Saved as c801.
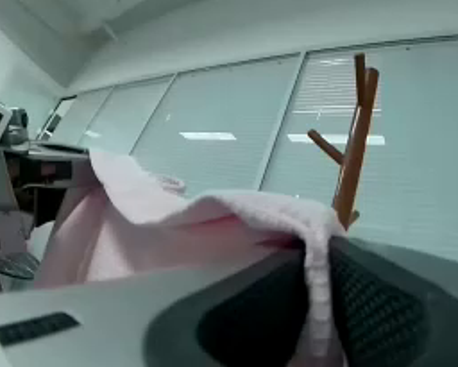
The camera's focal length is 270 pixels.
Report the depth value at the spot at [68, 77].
3.38 m.
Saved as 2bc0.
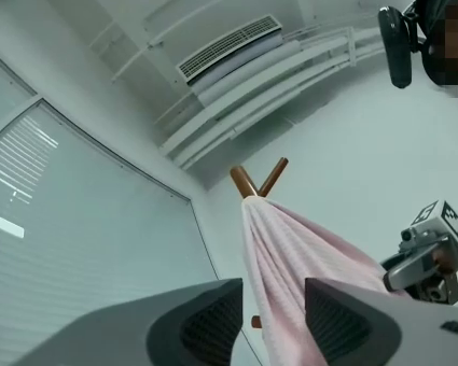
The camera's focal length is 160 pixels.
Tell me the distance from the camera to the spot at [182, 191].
1.21 m.
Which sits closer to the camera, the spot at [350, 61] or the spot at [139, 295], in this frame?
The spot at [139, 295].
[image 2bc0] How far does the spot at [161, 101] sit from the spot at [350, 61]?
1.99 m.
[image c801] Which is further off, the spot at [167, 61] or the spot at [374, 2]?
The spot at [167, 61].
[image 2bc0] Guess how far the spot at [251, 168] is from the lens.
1.47 m.
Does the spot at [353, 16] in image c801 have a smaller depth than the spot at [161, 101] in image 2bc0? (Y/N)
Y.
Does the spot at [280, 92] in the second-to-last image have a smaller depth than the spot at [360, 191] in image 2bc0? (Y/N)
N.
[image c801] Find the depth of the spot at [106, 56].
2.93 m.
